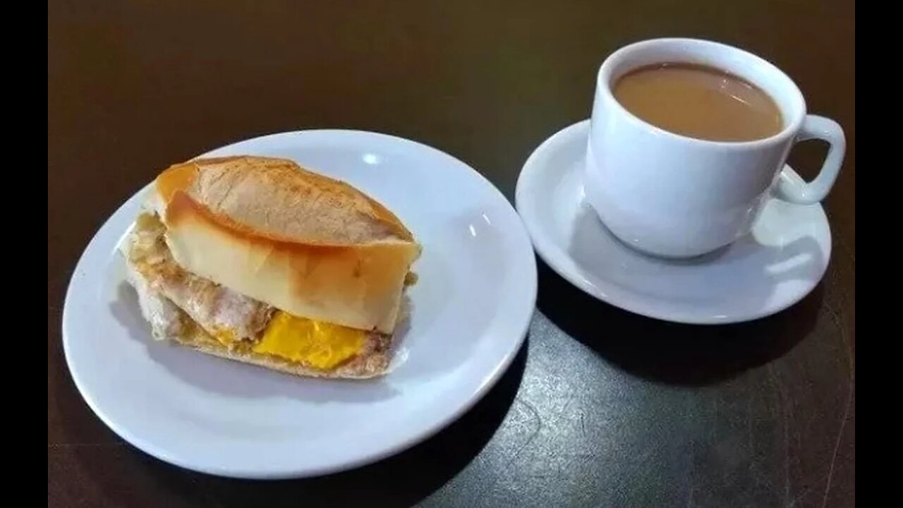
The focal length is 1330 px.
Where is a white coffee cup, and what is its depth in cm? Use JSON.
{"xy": [689, 169], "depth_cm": 53.1}
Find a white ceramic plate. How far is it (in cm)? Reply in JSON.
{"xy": [297, 408], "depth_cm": 50.2}
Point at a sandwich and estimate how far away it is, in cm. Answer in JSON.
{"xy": [271, 267], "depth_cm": 51.1}
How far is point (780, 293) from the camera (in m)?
0.56
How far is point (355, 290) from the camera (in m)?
0.51
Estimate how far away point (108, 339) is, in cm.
51.9
